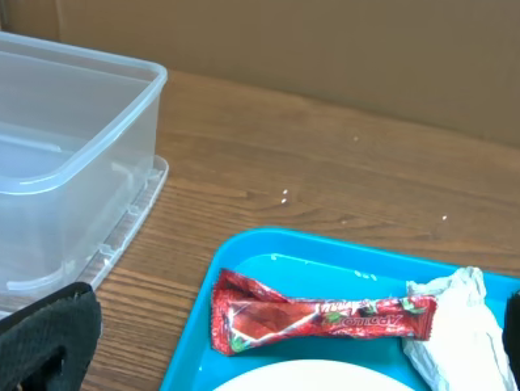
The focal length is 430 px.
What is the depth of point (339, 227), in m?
0.38
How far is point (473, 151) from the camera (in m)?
0.56
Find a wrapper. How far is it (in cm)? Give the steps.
Location: (322, 314)
Opposite edges: (213, 310), (429, 338)
Size in the image = sqrt((429 - 213)^2 + (338 - 310)^2) = 218 px
True size ≈ 13.3 cm
Depth = focal length * true size / size in the image = 430 * 13.3 / 218 = 26.2 cm
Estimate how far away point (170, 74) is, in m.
0.60
